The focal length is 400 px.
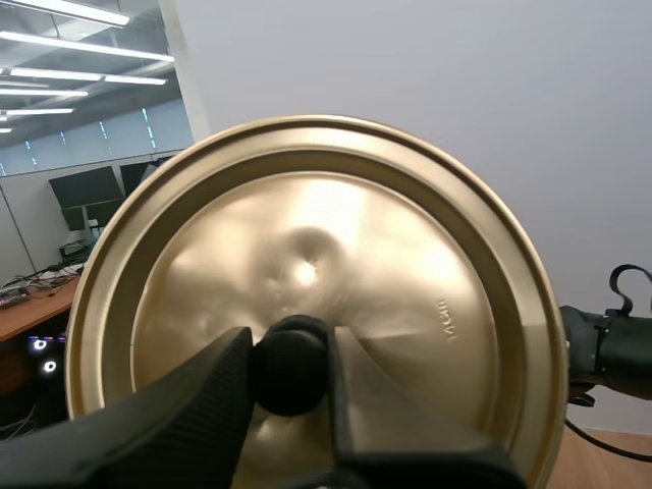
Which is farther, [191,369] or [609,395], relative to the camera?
[609,395]

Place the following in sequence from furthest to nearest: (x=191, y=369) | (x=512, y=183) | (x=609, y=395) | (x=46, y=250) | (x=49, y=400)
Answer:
(x=46, y=250) → (x=49, y=400) → (x=609, y=395) → (x=512, y=183) → (x=191, y=369)

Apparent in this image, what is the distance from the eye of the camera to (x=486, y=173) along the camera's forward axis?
0.546 meters

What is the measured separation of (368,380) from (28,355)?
2197 millimetres

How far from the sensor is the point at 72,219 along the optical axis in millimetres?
2658

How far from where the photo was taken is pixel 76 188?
262.6 cm

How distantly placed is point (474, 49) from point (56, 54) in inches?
177.84

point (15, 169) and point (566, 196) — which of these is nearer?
point (566, 196)

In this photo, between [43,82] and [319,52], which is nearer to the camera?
[319,52]

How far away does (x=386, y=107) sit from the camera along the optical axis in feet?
1.858

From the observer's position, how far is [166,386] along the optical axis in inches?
3.25

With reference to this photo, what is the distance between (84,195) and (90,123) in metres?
1.724

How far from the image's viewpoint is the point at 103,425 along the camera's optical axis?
0.063 m

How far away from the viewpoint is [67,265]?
2.472 metres

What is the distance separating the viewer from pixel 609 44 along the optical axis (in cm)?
45.7

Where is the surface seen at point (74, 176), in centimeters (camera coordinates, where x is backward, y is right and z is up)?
(-261.1, -171.8, 44.6)

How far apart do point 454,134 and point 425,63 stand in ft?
0.340

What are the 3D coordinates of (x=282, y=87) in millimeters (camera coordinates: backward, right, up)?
(-610, -78, 242)

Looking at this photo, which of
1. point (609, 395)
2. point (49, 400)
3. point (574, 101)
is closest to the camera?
point (574, 101)

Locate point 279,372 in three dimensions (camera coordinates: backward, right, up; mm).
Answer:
(-117, -16, -38)

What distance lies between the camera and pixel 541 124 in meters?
0.506

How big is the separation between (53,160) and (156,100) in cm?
117.0

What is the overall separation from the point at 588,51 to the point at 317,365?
1.755 feet
